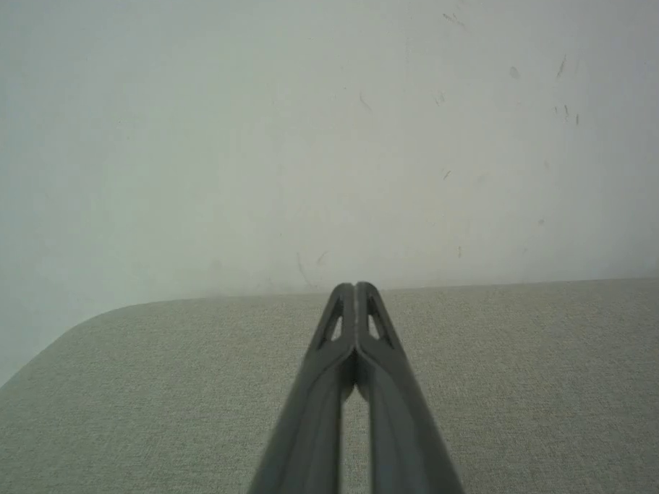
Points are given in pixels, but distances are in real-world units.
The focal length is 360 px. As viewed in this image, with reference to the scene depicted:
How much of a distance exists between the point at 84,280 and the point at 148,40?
1.430 feet

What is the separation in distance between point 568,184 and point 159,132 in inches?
24.10

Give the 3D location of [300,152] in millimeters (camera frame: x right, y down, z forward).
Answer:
(-41, -137, 526)

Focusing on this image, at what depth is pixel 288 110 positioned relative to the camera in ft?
1.640

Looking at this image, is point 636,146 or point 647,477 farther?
point 636,146

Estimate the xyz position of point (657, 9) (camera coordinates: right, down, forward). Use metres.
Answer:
(0.412, -0.301, 0.385)

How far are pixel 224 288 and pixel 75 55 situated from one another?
1.316 ft

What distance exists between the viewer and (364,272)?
2.010 ft

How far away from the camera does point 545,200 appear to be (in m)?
0.521

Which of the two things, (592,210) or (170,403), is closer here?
(170,403)

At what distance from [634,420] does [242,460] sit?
0.901 ft

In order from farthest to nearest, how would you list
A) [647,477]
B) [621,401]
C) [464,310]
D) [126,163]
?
1. [126,163]
2. [464,310]
3. [621,401]
4. [647,477]

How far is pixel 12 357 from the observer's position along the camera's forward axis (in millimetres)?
794

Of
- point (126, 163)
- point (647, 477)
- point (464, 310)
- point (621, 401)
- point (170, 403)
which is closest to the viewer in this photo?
point (647, 477)

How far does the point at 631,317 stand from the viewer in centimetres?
31.6

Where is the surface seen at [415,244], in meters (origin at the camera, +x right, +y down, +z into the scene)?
(0.142, -0.004, 0.578)

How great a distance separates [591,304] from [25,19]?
77.6 cm

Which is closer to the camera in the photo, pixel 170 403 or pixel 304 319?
pixel 170 403

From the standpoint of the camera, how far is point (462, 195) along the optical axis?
0.531 m

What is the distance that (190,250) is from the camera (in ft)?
2.053

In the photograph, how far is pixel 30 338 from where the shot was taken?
760 mm

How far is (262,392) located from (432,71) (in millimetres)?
428

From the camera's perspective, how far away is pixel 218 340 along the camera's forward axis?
15.74 inches
